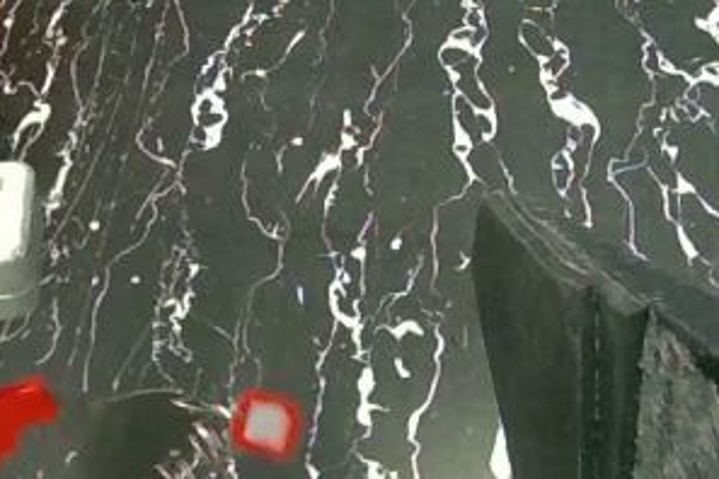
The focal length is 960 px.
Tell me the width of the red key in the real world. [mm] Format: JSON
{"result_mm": 37}
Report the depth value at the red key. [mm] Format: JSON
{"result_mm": 493}
